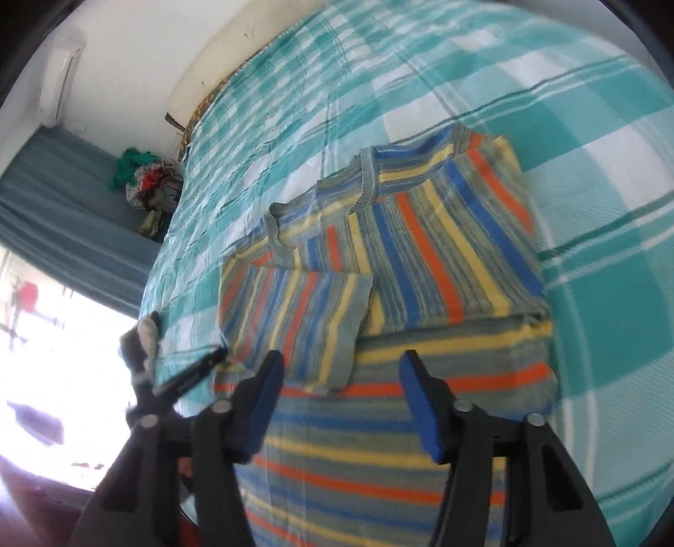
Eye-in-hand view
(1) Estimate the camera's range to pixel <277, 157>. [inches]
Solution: Its depth is about 17.7 inches.
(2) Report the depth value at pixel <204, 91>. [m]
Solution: 1.061 metres from the camera.
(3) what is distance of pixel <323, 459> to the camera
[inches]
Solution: It's about 6.8 inches away.
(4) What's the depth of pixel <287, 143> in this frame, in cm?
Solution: Around 45.1 centimetres.
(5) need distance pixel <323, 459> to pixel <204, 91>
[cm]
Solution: Straight line: 179.6 centimetres.
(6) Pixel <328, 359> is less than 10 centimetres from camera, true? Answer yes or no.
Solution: No
